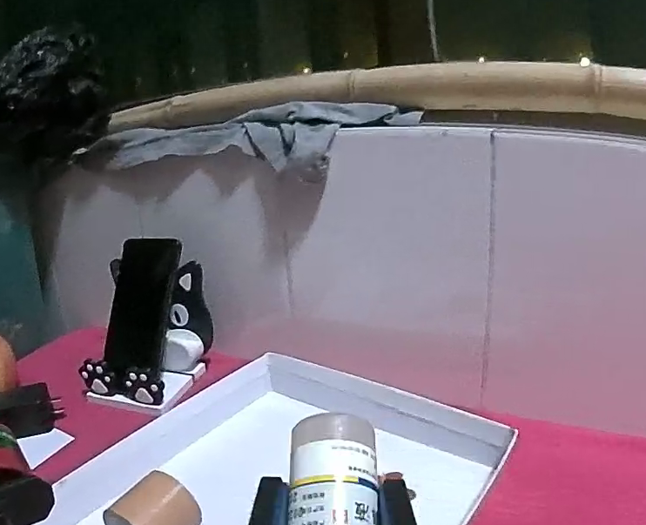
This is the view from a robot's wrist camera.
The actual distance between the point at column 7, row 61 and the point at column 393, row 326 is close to 55 centimeters.
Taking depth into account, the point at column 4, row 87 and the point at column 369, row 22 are 42 centimeters apart.
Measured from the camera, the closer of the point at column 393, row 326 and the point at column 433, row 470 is the point at column 433, row 470.
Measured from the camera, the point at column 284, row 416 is 48 centimeters away.
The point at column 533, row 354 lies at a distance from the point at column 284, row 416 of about 23 centimeters.
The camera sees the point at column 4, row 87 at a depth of 50 centimeters.
